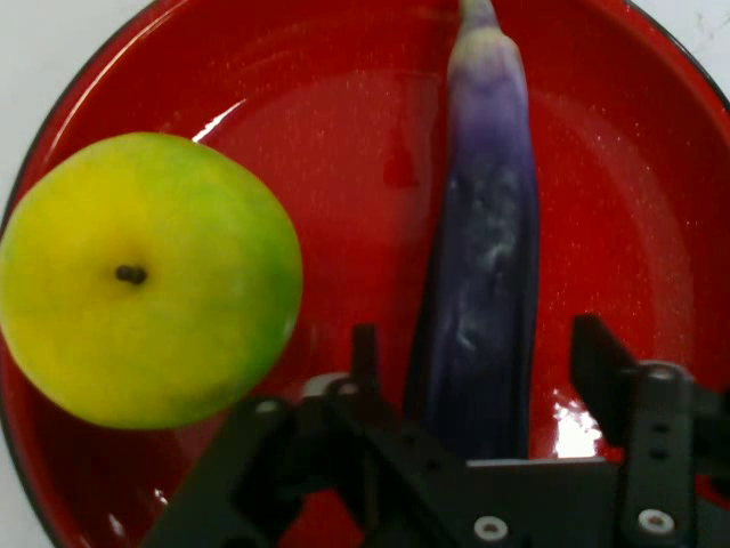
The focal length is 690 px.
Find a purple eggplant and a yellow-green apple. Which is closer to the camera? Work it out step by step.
Purple eggplant: pixel (484, 263), depth ≈ 20.1 cm
Yellow-green apple: pixel (144, 280), depth ≈ 17.6 cm
Comparison: 17.6 < 20.1
Closer to the camera: yellow-green apple
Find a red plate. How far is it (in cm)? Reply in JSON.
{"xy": [639, 160], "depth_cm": 23.9}
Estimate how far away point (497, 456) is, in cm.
19.2
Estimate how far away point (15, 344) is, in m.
0.18
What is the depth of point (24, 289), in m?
0.18
